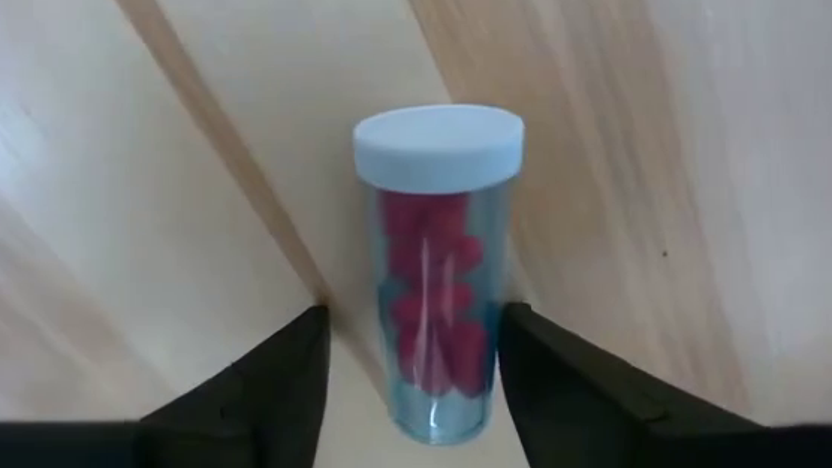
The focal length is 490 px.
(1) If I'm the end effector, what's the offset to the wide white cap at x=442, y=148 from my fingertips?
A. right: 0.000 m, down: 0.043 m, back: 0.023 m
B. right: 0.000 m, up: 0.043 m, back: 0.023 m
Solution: B
